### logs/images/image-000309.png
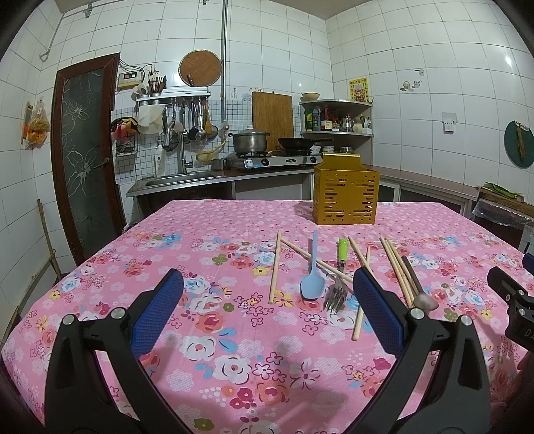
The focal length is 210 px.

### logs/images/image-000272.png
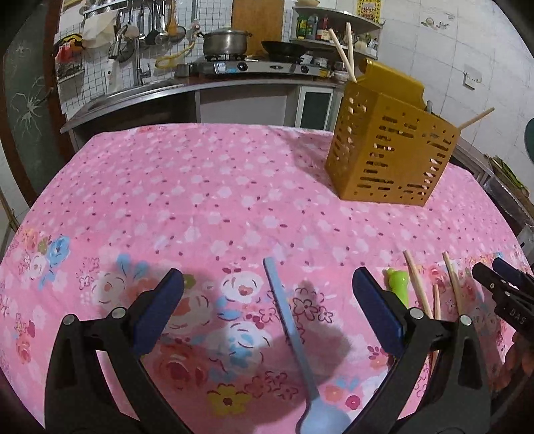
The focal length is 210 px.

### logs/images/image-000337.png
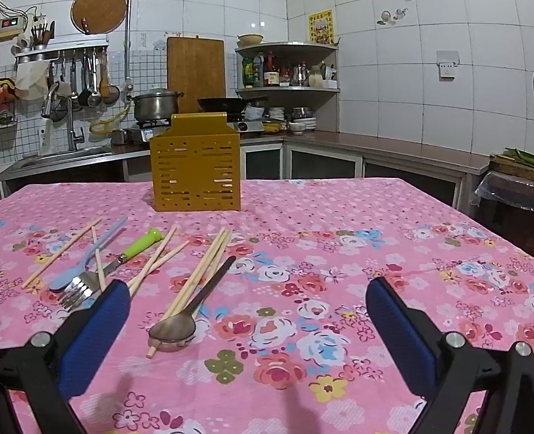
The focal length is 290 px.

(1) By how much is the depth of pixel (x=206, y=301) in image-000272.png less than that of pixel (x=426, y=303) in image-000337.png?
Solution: 4.4in.
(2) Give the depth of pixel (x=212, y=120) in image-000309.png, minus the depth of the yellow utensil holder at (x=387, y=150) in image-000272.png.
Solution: 53.8in.
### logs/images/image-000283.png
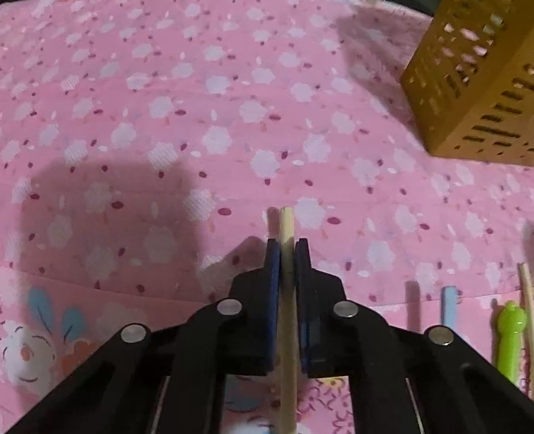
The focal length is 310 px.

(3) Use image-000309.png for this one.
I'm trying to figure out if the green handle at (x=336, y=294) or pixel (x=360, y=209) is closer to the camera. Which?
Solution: The green handle at (x=336, y=294).
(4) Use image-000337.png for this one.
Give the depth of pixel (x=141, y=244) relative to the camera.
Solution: 13.3in.
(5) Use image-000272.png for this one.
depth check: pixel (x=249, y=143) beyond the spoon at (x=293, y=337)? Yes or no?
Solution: Yes.
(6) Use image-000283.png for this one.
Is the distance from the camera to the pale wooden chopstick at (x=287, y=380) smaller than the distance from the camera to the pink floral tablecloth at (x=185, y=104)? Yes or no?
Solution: Yes.
